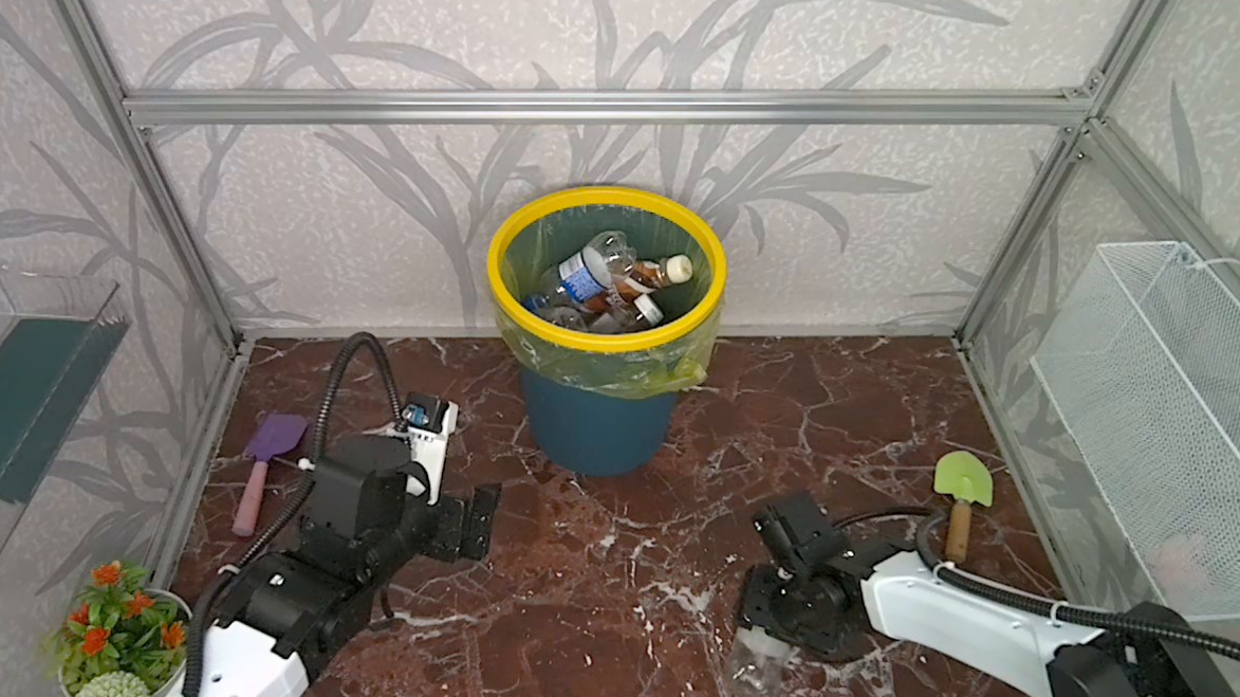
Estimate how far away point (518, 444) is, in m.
1.103
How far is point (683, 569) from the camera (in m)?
0.980
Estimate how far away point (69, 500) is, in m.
0.901
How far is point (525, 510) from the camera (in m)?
1.035
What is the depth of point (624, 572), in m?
0.977
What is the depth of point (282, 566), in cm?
54.6
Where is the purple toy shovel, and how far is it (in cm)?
(272, 434), 109.3 cm
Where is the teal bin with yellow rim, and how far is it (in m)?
(606, 324), 0.998 m
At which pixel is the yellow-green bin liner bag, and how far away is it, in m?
(615, 316), 0.992 m
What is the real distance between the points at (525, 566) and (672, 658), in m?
0.212
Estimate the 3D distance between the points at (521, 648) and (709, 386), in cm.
48.8
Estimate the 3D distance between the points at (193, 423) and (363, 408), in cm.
27.1
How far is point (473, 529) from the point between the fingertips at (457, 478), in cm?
9.6
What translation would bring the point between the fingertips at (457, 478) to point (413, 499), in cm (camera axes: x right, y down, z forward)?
-2.1, 0.7, -11.2
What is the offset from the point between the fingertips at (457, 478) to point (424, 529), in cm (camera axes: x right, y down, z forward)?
-1.1, 3.2, -11.8
